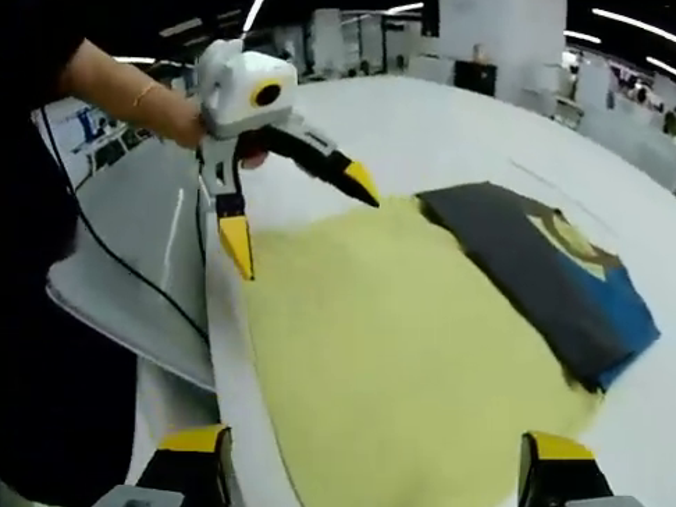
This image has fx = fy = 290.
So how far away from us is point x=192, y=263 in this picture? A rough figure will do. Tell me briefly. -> It's 35 cm away.
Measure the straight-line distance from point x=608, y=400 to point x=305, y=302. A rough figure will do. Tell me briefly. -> Estimated: 29 cm.
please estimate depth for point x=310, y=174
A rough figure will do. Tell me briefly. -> Roughly 28 cm from the viewpoint.
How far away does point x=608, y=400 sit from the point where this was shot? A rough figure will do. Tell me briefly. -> Somewhere near 14 cm.
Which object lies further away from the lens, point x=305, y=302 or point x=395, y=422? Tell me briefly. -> Farther: point x=305, y=302
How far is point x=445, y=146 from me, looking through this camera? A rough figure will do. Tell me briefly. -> About 56 cm.
